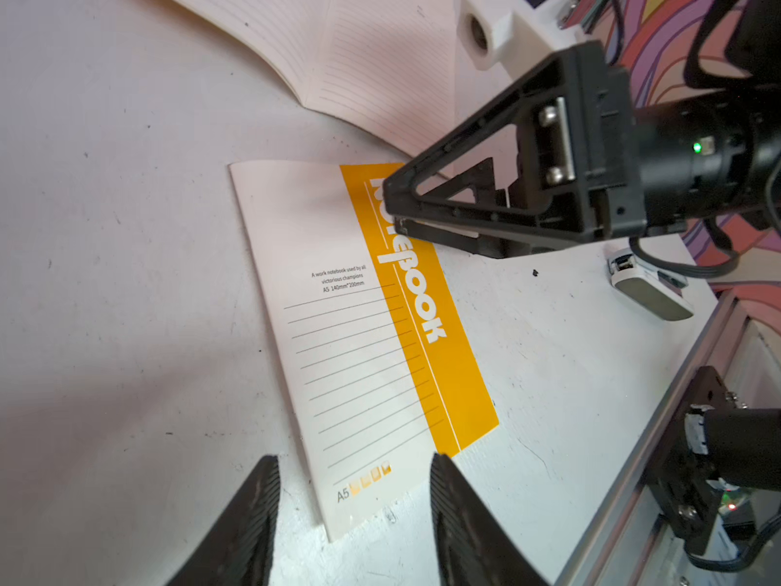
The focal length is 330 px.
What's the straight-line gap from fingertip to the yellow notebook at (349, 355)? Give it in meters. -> 0.105 meters.
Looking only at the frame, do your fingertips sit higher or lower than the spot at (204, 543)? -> Higher.
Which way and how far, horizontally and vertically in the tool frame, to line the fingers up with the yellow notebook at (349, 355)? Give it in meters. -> Left 0.002 meters and down 0.036 meters.
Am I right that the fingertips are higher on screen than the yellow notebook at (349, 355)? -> No.
